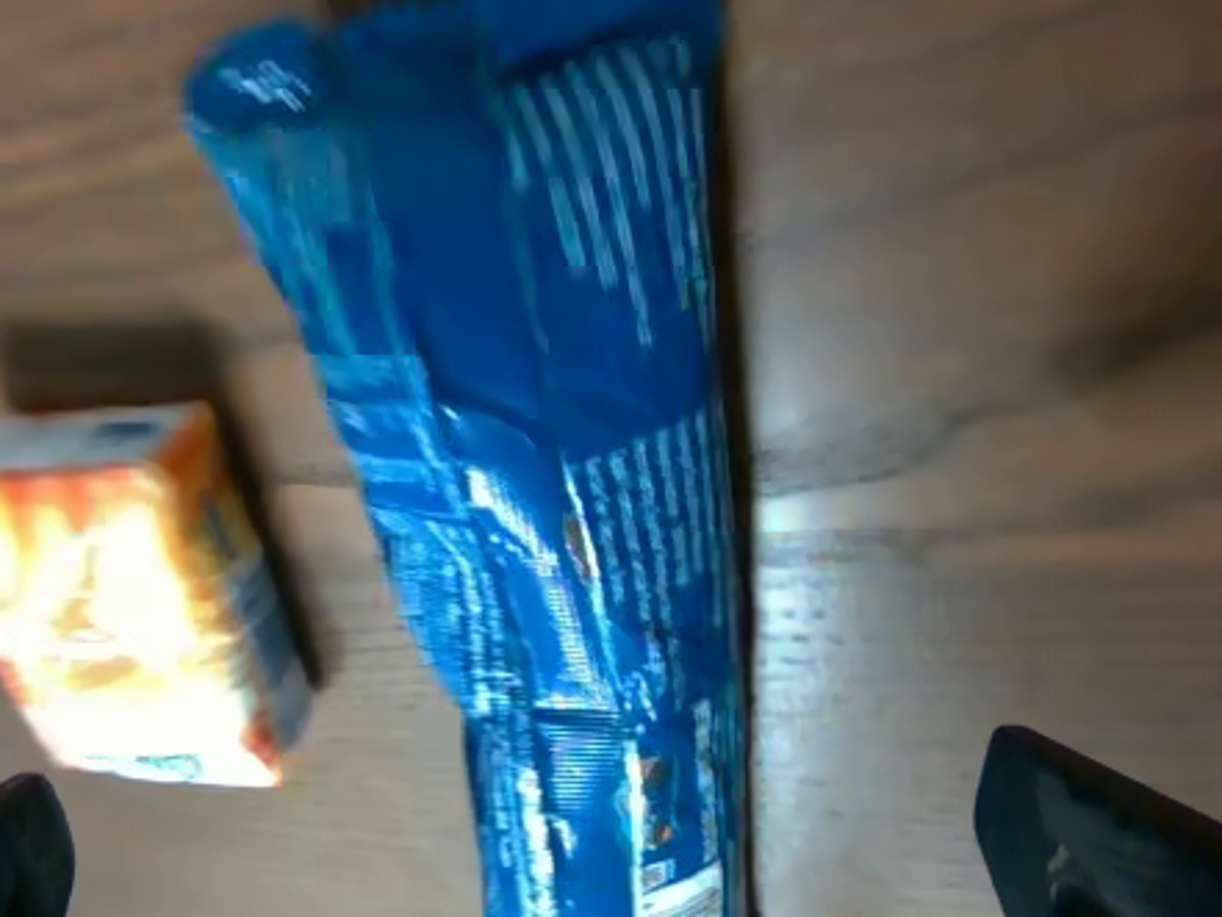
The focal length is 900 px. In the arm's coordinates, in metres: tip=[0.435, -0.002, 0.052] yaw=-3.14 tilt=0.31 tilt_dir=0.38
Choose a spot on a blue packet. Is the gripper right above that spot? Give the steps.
Blue packet: at (453, 142)
Spot straight below the gripper: (563, 638)
Gap right in the image ≈ -0.015 m
Gap up in the image ≈ 0.061 m
Image right, in the arm's axes = (cos(yaw), sin(yaw)) = (cos(-3.14), sin(-3.14)) = (-1.000, -0.002)
Image up, in the arm's axes = (-sin(yaw), cos(yaw)) = (0.002, -1.000)
Move = gap right × image right + gap up × image up = -0.015 × (-1.000, -0.002) + 0.061 × (0.002, -1.000) = (0.015, -0.061) m
New position = tip + move = (0.435, -0.002) + (0.015, -0.061) = (0.450, -0.063) m
Length of the move = √(0.015² + (-0.061)²) = 0.063 m
Lined up (within 0.02 m)? 0.063 ≥ 0.02, so no
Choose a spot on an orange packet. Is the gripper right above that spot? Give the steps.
Orange packet: at (76, 513)
Spot straight below the gripper: (563, 638)
Gap right in the image ≈ -0.083 m
Gap up in the image ≈ 0.000 m
Image right, in the arm's axes = (cos(yaw), sin(yaw)) = (cos(-3.14), sin(-3.14)) = (-1.000, -0.002)
Image up, in the arm's axes = (-sin(yaw), cos(yaw)) = (0.002, -1.000)
Move = gap right × image right + gap up × image up = -0.083 × (-1.000, -0.002) + 0.000 × (0.002, -1.000) = (0.083, 0.000) m
New position = tip + move = (0.435, -0.002) + (0.083, 0.000) = (0.518, -0.002) m
Length of the move = √(0.083² + 0.000²) = 0.083 m
Lined up (within 0.02 m)? 0.083 ≥ 0.02, so no
